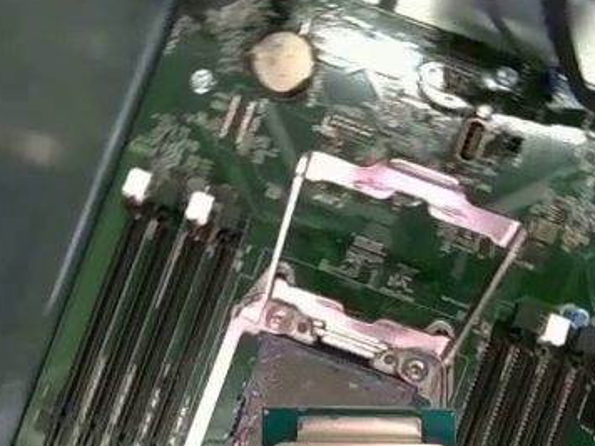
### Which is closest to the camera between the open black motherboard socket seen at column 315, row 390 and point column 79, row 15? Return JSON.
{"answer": "point column 79, row 15"}

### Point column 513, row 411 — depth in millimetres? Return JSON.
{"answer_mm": 209}

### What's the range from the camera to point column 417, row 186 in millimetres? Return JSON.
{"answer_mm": 218}

